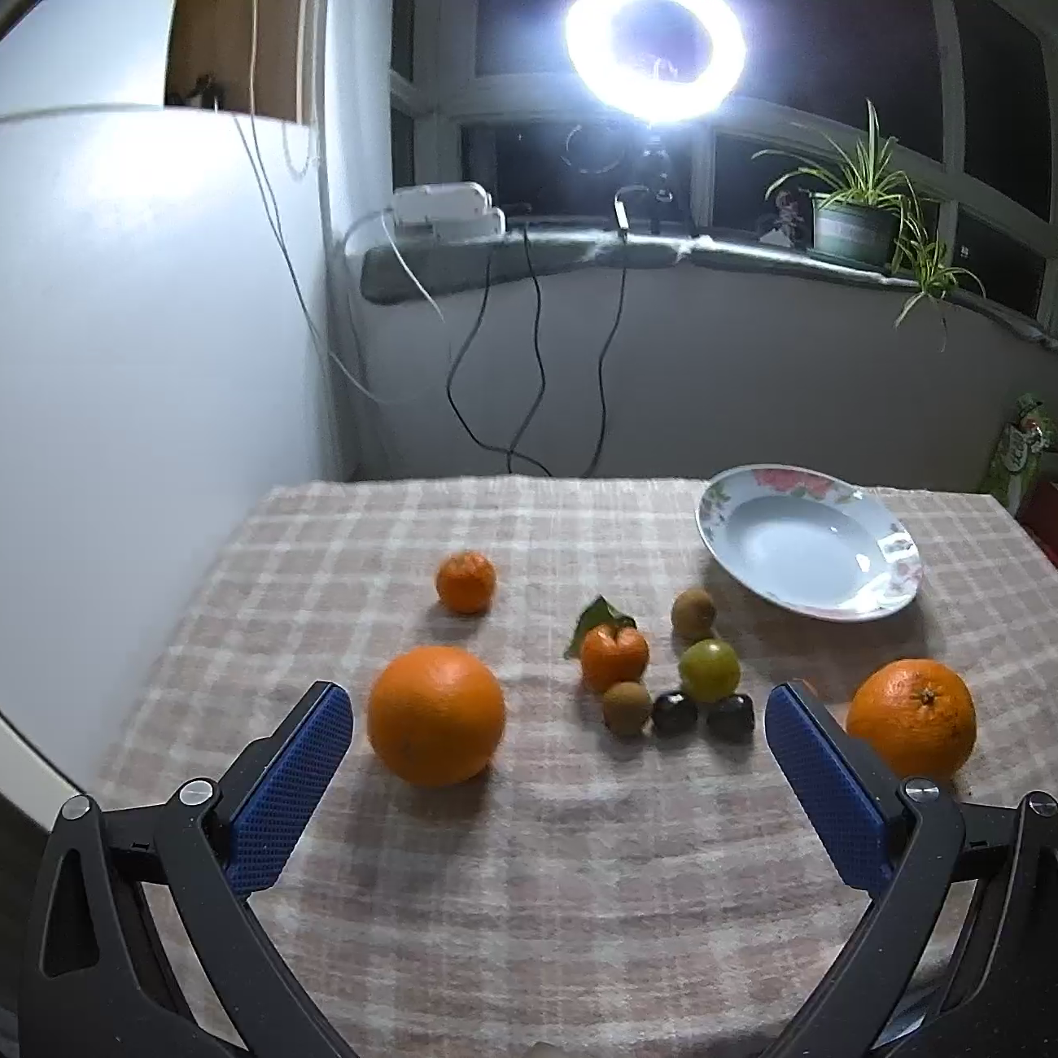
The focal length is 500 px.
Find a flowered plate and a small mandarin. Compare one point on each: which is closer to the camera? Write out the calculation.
Flowered plate: pixel (809, 543), depth ≈ 36.0 cm
Small mandarin: pixel (467, 580), depth ≈ 30.5 cm
Depths: 30.5 < 36.0
Closer: small mandarin
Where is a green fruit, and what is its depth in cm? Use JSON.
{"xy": [710, 668], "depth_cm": 24.9}
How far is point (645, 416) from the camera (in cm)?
70.8
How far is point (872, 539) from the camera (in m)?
0.344
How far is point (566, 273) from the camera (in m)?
0.573
